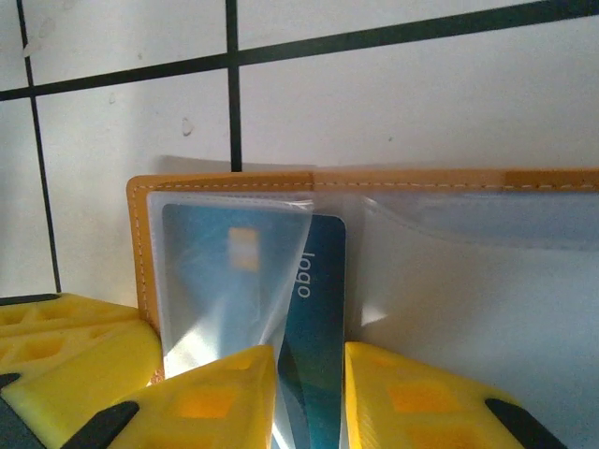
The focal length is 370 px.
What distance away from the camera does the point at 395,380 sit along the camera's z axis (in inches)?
2.80

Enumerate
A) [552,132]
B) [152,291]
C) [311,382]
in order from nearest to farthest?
[552,132]
[311,382]
[152,291]

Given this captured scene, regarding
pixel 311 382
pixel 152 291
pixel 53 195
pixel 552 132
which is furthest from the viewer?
pixel 53 195

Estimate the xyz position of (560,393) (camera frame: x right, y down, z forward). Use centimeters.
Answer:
(5.1, 3.2, 7.2)

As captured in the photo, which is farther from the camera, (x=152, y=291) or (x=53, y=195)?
(x=53, y=195)

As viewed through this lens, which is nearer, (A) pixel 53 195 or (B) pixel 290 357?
(B) pixel 290 357

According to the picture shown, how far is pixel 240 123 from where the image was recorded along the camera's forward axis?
10.3 centimetres

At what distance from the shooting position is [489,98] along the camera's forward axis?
7.4cm

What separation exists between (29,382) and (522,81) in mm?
127

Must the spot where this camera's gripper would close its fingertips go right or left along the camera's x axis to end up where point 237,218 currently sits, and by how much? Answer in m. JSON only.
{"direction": "left", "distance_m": 0.018}

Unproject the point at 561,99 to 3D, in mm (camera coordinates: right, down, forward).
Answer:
(49, -24, 69)

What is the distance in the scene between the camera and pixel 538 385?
0.240 feet

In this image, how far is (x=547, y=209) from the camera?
69mm

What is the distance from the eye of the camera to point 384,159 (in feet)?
0.283

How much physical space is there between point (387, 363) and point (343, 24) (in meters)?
0.077

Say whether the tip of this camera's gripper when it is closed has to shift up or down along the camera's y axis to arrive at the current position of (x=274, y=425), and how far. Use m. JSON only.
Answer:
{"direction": "down", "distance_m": 0.020}

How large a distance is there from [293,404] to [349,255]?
4.4 cm

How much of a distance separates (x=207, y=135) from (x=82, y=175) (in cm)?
6.4

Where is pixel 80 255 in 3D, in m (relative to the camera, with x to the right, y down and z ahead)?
(-0.089, 0.011, 0.149)

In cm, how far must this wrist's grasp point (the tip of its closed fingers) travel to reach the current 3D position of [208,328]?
3.3

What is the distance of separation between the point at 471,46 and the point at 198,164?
78 millimetres

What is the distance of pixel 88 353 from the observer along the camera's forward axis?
0.326 feet

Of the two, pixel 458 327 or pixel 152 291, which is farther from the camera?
pixel 152 291

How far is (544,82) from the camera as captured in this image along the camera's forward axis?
7.0 cm

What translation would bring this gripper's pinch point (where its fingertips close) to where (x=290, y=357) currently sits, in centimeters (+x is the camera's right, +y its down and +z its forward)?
(-0.4, -0.1, 0.3)

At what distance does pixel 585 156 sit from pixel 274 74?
0.071 m

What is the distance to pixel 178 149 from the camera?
11.5cm
